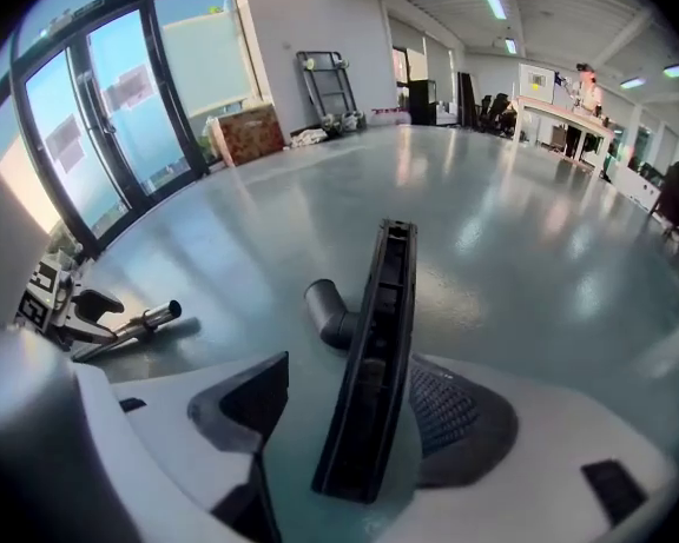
Between the point at (249, 280) and the point at (265, 138), the one more in the foreground is the point at (249, 280).
Looking at the point at (457, 237) and the point at (459, 293), the one further back is the point at (457, 237).
The distance between the lens and the point at (204, 185) is 118 centimeters.
From the lens, the point at (353, 130) is about 186 centimeters away.
Straight-line distance, the point at (457, 237) to the point at (265, 138): 207 centimeters.
